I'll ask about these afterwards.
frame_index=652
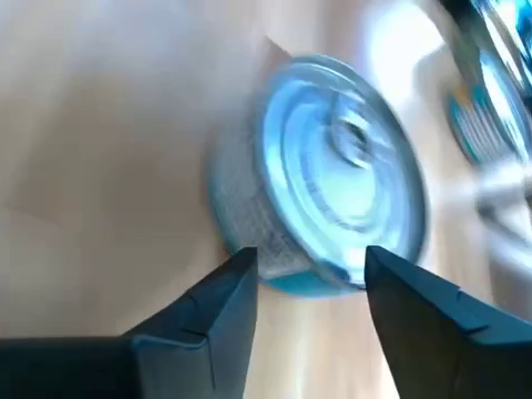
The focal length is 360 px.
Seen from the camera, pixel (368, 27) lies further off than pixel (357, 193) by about 10.6 centimeters.
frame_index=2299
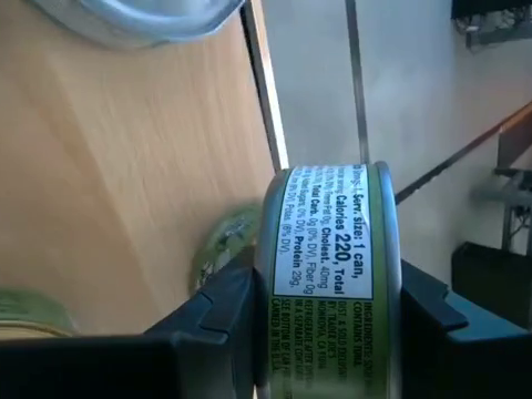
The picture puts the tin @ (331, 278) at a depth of 8.2 centimeters.
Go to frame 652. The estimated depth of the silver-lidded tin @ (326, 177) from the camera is 12.3 centimeters.
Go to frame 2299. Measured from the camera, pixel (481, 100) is 262.4 centimeters away.
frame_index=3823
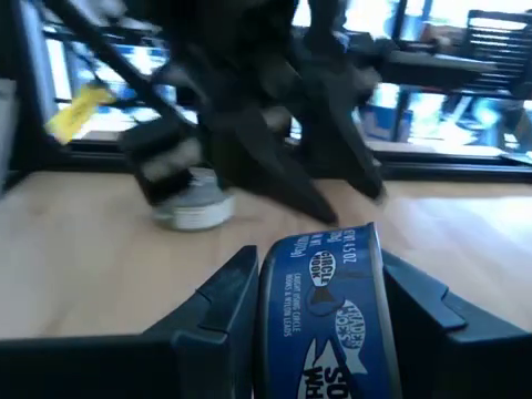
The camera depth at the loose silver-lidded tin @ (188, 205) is 34.2 centimeters.
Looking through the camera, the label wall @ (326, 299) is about 8.3 centimeters away.
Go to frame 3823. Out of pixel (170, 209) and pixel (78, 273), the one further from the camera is pixel (170, 209).
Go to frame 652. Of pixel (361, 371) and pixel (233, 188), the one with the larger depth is pixel (361, 371).
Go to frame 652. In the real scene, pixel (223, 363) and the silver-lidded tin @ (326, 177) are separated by 7.4 centimeters, point to point.
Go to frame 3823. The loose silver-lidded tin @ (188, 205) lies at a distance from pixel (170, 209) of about 1.8 centimeters.
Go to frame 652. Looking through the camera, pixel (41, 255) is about 8.9 centimeters away.
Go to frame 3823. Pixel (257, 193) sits 20.7 centimeters from the camera.
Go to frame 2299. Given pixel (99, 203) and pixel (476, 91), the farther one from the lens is pixel (476, 91).
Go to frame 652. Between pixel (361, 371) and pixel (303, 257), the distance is 6.7 centimeters.
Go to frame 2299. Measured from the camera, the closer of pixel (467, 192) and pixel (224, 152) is pixel (224, 152).
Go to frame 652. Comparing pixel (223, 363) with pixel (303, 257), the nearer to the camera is pixel (223, 363).
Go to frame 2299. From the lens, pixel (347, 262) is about 8.4 centimeters away.
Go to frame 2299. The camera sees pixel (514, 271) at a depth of 250.0 centimeters.
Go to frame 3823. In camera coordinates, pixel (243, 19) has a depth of 18.7 centimeters.
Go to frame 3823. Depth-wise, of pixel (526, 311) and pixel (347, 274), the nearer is pixel (347, 274).
